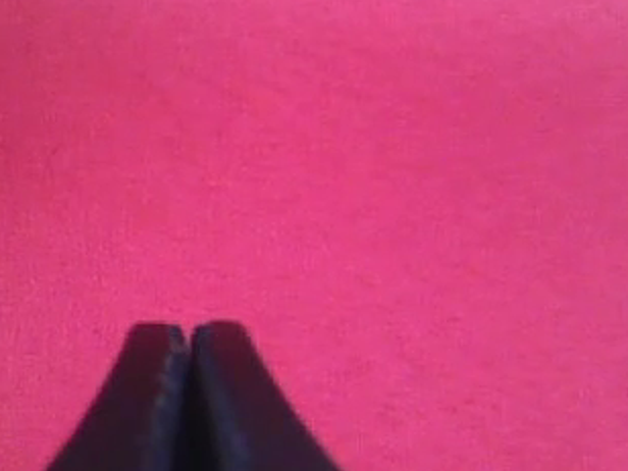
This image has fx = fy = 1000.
> Quick sanity check: the spot at pixel (315,345) more than 30 centimetres out from the camera? Format: JSON
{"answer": false}
> Quick sanity check: the spot at pixel (64,166) more than 10 centimetres out from the camera? Format: JSON
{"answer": true}
> Quick sanity check: the spot at pixel (158,292) more than 34 centimetres out from the camera? Format: JSON
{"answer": false}
> Quick sanity check: the spot at pixel (125,459) more than 20 centimetres out from the camera? Format: JSON
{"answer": false}
> Quick sanity check: the spot at pixel (25,351) more than 8 centimetres out from the camera? Format: JSON
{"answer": true}
> Quick sanity check: the spot at pixel (486,335) more than 34 centimetres out from the camera? Format: JSON
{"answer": false}
> Is distance camera to the spot at pixel (45,461) smaller than 25 centimetres? Format: JSON
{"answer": true}
> What's the spatial distance between the spot at pixel (25,351) and the spot at pixel (486,335)? In cm, please. Format: JSON
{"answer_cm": 7.6}
